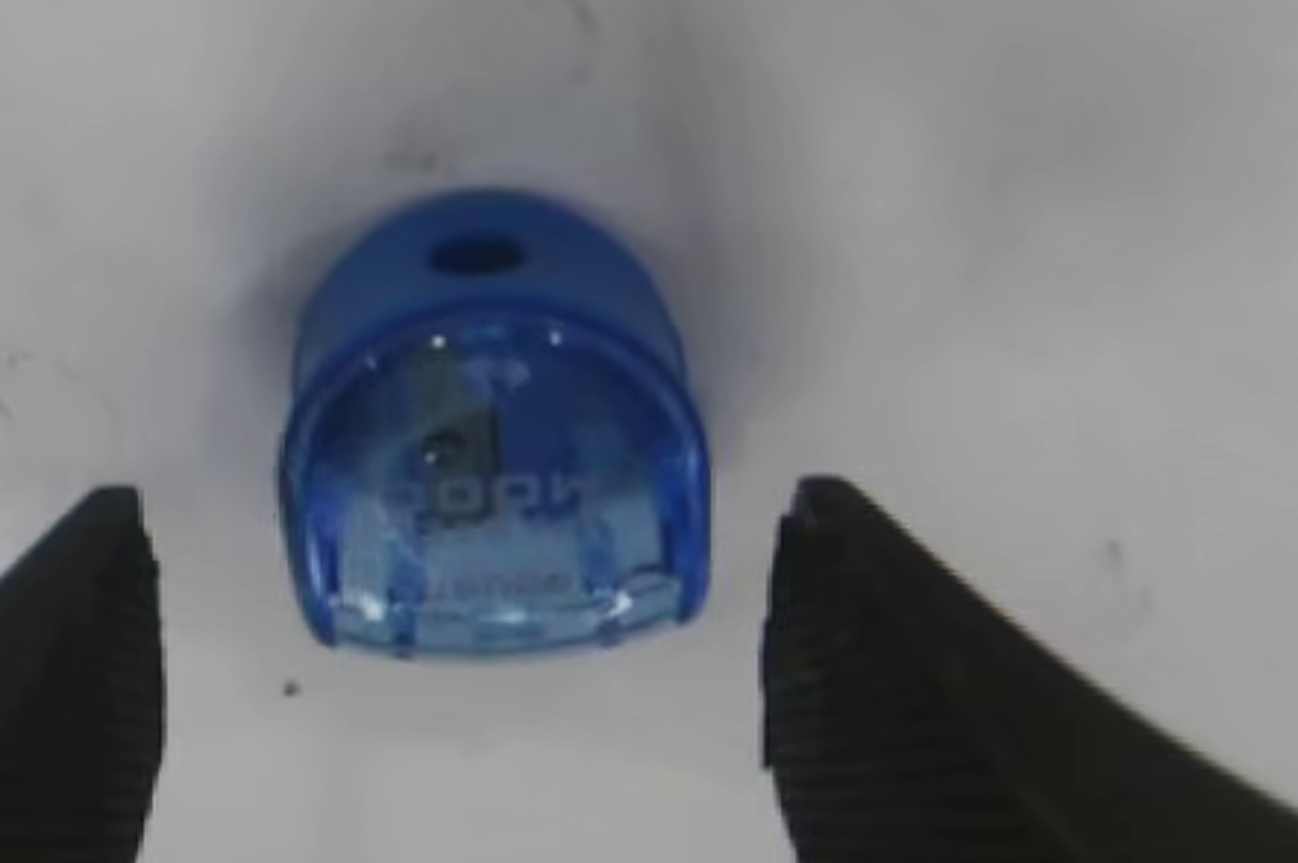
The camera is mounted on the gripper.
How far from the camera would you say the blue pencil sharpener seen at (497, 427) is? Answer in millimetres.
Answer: Its depth is about 113 millimetres.
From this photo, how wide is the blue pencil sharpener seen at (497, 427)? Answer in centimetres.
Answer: The blue pencil sharpener seen at (497, 427): about 3.4 centimetres.
